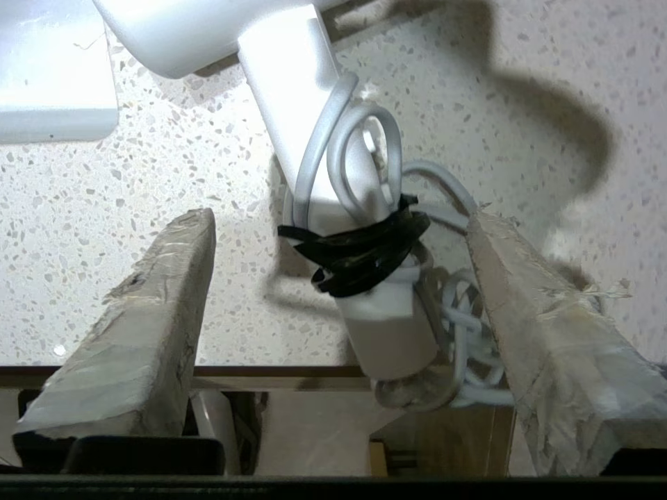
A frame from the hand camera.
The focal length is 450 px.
In this image, the depth of point (31,240) is roughly 21.7 cm.
In this image, the depth of point (313,34) is roughly 15.5 cm.
In this image, the depth of point (195,157) is roughly 20.7 cm.
In this image, the depth of point (427,371) is roughly 19.2 cm.
In this image, the depth of point (228,25) is roughly 14.6 cm.
